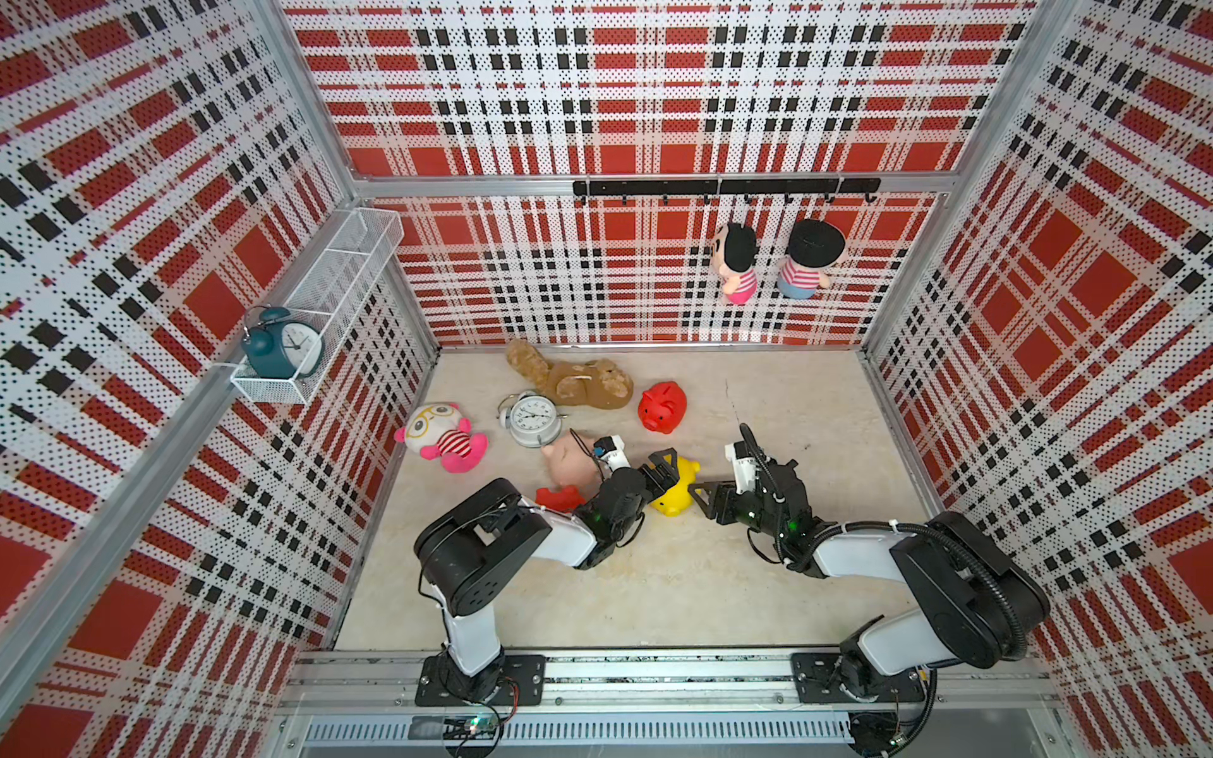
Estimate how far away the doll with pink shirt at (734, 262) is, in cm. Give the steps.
True size ≈ 17.0 cm
Endpoints: (732, 222), (736, 303)
Size in the image = √((736 − 732)² + (303 − 222)²) = 81 px
Focal length ≈ 460 px
Depth = focal length × true size ÷ size in the image = 460 × 17.0 ÷ 81 = 96.5 cm
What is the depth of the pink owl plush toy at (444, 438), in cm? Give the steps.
True size ≈ 11.4 cm
Endpoints: (430, 460), (459, 415)
Size in the image = √((459 − 430)² + (460 − 415)²) = 54 px
Depth = focal length × true size ÷ size in the image = 460 × 11.4 ÷ 54 = 97.1 cm
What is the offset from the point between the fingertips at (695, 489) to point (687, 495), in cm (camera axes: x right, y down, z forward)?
-1.9, 0.7, -1.7
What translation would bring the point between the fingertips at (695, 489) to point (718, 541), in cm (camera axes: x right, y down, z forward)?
4.6, 10.3, 1.0
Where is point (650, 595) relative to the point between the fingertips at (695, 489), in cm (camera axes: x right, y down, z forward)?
-9.0, 17.8, -5.9
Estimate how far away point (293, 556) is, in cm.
76.6
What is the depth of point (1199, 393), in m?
0.548
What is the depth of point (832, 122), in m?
0.846
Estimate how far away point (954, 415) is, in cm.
96.6
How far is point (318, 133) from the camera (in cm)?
82.0
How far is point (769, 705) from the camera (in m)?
0.731
